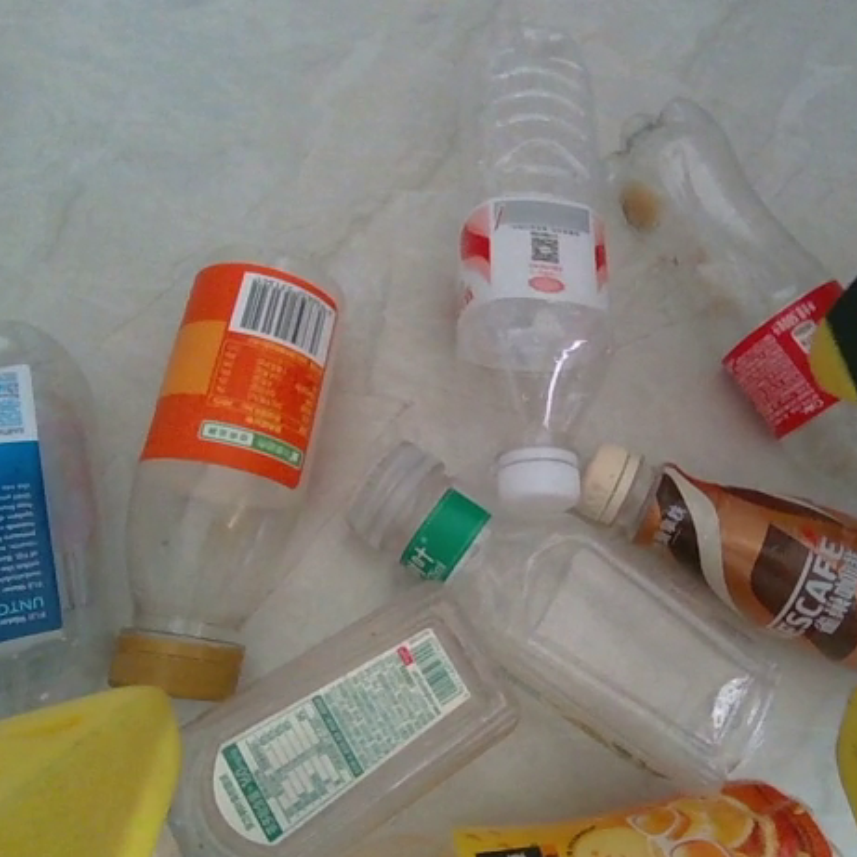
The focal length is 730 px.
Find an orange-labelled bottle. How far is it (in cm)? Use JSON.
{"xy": [235, 400], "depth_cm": 24.5}
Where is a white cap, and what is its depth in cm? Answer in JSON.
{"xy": [540, 482], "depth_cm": 27.5}
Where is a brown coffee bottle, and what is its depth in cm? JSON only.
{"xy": [811, 586], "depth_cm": 27.6}
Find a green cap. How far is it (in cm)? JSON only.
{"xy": [447, 536], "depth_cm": 26.0}
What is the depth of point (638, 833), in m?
0.236
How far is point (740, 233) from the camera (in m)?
0.345
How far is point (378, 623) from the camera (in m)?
0.237
